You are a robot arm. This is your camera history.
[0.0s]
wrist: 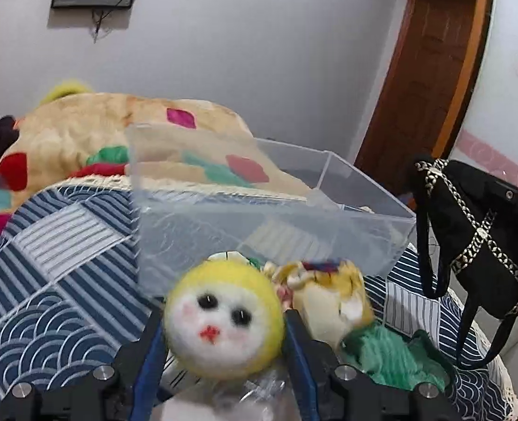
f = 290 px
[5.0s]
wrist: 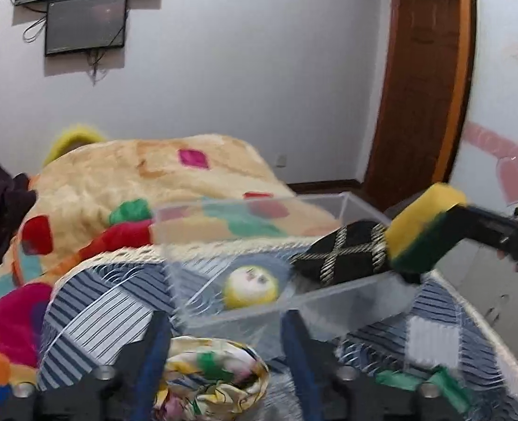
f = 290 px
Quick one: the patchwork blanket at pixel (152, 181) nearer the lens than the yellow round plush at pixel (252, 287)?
no
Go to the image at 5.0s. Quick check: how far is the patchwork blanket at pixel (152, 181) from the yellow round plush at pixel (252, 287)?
The real-world distance between the patchwork blanket at pixel (152, 181) and the yellow round plush at pixel (252, 287) is approximately 0.500 m.
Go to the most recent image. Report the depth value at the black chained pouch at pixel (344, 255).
The distance from the camera to the black chained pouch at pixel (344, 255) is 0.253 m.
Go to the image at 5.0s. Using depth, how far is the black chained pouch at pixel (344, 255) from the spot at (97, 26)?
Going straight from the black chained pouch at pixel (344, 255) to the spot at (97, 26) covers 1.421 m.
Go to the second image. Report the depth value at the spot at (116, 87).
Along the camera's viewing axis, the spot at (116, 87) is 1.241 m out.
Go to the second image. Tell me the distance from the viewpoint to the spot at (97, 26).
The distance between the lens and the spot at (97, 26) is 0.986 m.
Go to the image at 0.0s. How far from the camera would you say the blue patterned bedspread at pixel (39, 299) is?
The camera's distance to the blue patterned bedspread at pixel (39, 299) comes out to 0.138 m.
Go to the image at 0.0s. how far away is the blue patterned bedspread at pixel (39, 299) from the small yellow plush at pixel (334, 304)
As the crow flies, the small yellow plush at pixel (334, 304) to the blue patterned bedspread at pixel (39, 299) is 0.177 m.
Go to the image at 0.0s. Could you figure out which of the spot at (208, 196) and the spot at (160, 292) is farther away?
Between the spot at (160, 292) and the spot at (208, 196), the one that lies farther from the camera is the spot at (208, 196).
